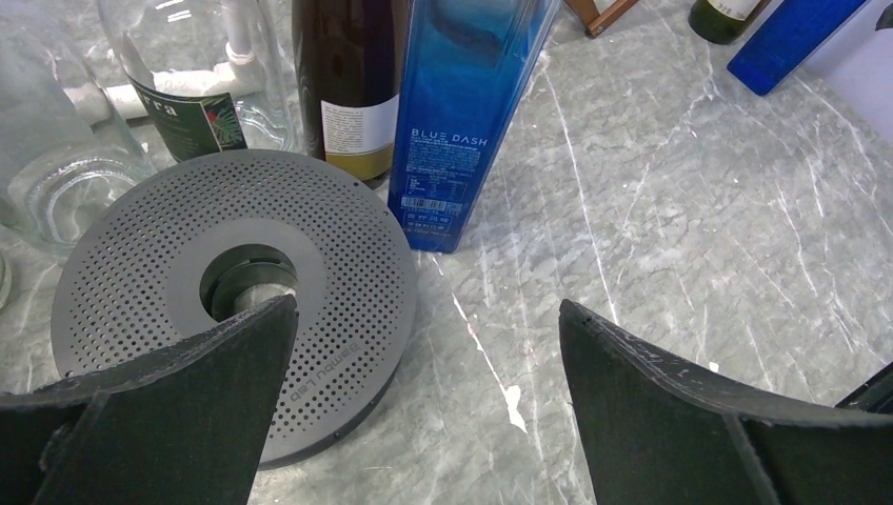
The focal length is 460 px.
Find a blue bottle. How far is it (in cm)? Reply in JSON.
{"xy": [475, 37], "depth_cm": 19.7}
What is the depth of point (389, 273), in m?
0.286
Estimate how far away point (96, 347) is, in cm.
23.7
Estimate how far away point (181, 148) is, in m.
0.306
